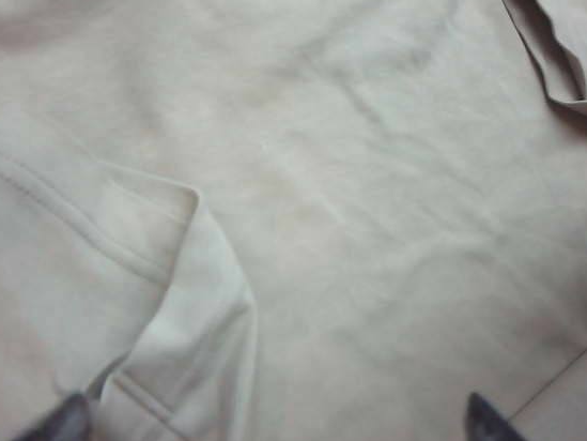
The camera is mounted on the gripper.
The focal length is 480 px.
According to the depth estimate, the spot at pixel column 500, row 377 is 22 cm from the camera.
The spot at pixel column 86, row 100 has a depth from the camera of 18 cm.
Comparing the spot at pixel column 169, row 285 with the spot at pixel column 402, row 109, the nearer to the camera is the spot at pixel column 169, row 285.
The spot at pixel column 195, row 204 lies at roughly 19 cm from the camera.
